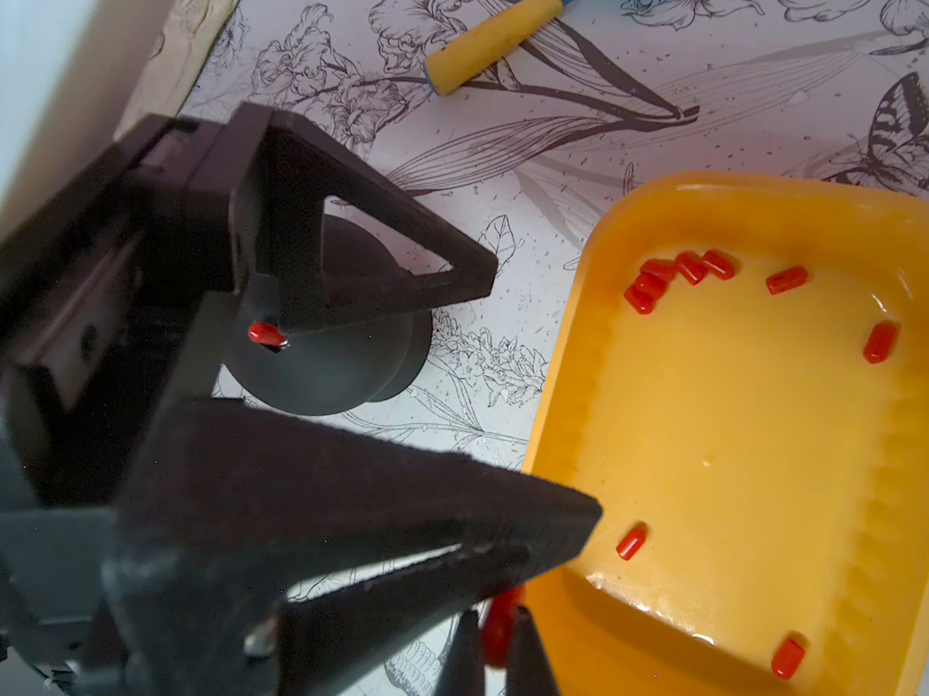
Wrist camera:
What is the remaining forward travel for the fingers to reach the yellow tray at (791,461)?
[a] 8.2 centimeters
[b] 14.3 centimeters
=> [b] 14.3 centimeters
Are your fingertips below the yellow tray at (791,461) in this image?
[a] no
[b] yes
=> [b] yes
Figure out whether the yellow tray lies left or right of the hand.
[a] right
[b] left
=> [a] right
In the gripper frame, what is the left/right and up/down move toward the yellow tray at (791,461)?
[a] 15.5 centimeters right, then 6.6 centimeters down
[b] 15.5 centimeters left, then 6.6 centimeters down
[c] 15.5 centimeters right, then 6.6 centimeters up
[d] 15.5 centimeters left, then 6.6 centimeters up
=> [a] 15.5 centimeters right, then 6.6 centimeters down
